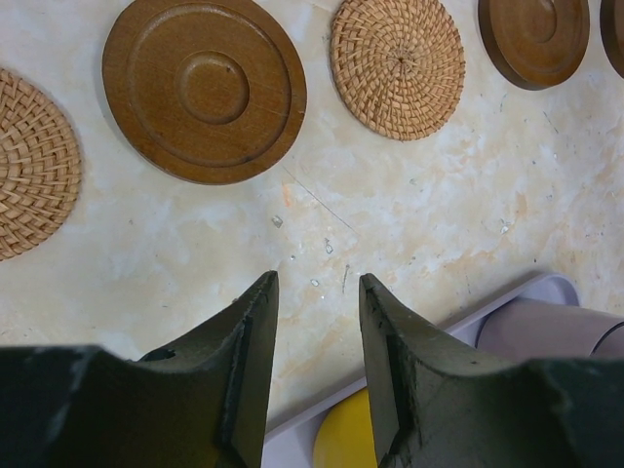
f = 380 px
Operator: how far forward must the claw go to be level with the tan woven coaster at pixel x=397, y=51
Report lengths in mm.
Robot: 179 millimetres from the fingertips.
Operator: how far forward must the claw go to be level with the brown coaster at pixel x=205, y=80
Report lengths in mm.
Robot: 121 millimetres from the fingertips.
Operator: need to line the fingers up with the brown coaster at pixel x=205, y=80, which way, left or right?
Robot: Left, no doubt.
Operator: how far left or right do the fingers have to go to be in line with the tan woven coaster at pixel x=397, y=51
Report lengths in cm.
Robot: Maybe 5.2 centimetres right.
